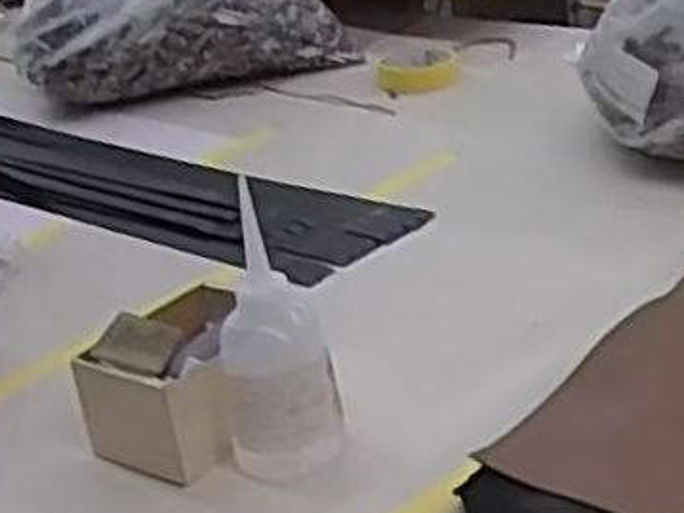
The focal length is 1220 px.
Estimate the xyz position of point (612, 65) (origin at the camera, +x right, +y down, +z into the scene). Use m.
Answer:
(0.222, -0.156, 0.991)

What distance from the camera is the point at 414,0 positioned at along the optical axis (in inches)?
60.33

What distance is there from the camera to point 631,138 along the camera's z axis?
3.270 ft

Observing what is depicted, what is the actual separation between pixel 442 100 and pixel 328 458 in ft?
2.107

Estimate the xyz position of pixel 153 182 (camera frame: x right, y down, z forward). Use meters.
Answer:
(-0.161, -0.063, 1.068)

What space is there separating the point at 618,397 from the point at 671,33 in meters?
0.438

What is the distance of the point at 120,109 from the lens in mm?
1356

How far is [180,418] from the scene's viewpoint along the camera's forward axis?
682mm

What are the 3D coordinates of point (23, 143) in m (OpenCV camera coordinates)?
(-0.269, -0.095, 1.063)

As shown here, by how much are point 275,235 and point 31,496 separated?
32.7 cm

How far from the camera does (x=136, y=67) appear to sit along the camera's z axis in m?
1.349

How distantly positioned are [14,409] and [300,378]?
0.207 metres

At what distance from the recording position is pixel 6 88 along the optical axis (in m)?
1.611

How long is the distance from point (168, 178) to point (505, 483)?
54.0 centimetres

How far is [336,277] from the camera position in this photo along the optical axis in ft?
3.001

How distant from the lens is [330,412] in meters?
0.692

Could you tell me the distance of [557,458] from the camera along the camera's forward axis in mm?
640
